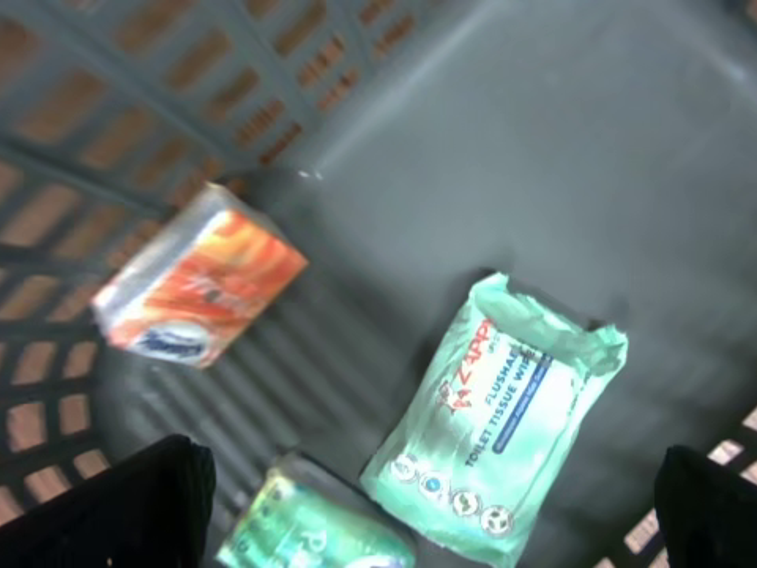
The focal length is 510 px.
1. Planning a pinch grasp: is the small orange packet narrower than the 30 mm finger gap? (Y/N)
N
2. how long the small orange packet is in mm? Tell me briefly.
It measures roughly 77 mm.
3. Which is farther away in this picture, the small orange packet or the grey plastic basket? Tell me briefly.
It would be the grey plastic basket.
